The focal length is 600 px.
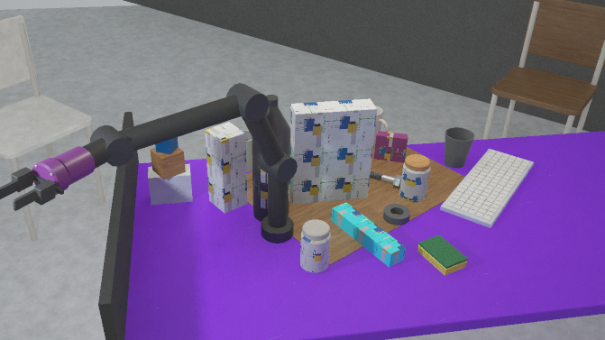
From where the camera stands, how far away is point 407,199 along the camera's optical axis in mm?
1533

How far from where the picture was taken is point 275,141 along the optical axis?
124.1cm

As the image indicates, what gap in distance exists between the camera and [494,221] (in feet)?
4.81

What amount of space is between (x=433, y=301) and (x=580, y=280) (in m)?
0.34

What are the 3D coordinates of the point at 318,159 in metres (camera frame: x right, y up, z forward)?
(0.039, 0.026, 1.456)

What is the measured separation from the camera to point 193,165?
5.448ft

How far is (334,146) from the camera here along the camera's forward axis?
144.6cm

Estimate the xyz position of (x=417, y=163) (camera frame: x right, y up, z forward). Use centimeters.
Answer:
(28.2, 1.6, 148.9)

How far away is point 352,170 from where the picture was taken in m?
1.49

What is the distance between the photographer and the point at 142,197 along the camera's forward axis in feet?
5.00

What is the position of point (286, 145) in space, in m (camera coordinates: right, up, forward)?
(-0.037, 0.055, 1.349)

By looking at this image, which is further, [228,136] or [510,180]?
[510,180]

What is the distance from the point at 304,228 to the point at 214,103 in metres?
0.33

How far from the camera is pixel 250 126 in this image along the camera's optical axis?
1.19 meters

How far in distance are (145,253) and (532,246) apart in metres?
0.89

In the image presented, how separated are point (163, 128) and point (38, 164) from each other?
233 mm

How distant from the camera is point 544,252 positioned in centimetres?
138.5

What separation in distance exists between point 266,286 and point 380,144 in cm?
60.8

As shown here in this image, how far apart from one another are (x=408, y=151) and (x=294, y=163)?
1.862ft
